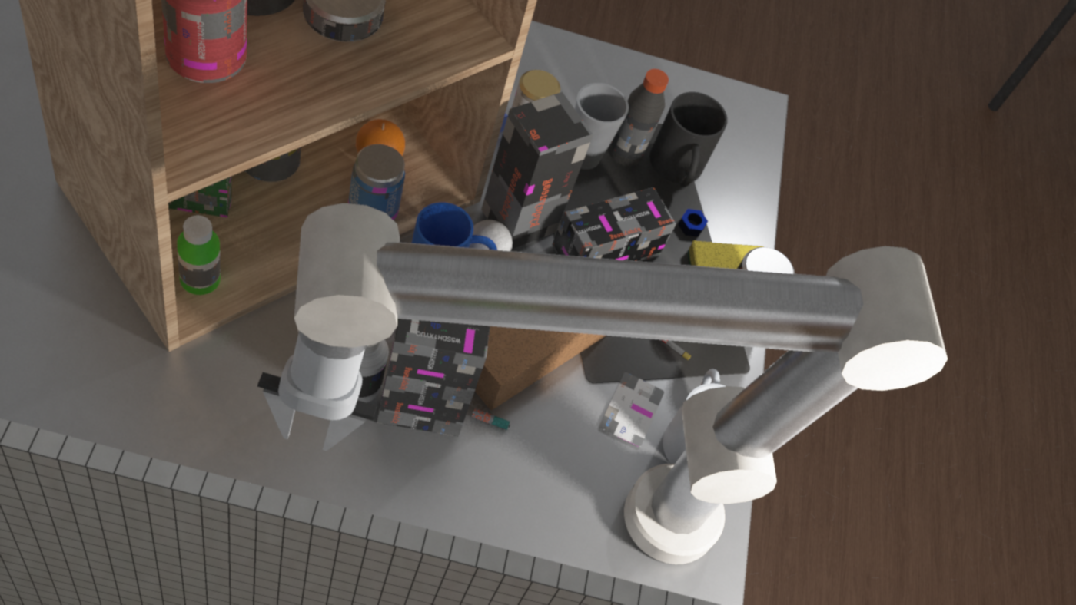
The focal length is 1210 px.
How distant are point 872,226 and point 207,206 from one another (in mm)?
1702

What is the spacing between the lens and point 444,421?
52.93 inches

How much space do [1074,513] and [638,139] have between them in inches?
54.62

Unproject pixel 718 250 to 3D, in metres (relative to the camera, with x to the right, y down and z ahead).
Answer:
(0.235, -0.067, 1.564)

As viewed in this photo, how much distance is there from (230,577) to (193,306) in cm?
45.3

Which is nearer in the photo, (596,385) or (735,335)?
(735,335)

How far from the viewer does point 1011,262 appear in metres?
2.722

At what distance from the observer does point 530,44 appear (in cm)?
172.7

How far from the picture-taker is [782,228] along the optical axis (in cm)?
263.4

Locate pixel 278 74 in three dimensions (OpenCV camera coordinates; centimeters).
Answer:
(-26.5, -23.3, 122.9)

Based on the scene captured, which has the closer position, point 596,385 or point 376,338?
point 376,338

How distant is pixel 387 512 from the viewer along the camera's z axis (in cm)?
130.9

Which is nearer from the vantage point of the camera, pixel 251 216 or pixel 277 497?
pixel 277 497

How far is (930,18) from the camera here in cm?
312.0

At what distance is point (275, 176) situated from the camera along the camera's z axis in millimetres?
1479

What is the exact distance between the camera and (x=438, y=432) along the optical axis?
1369 mm

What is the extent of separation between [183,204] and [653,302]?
2.277 feet
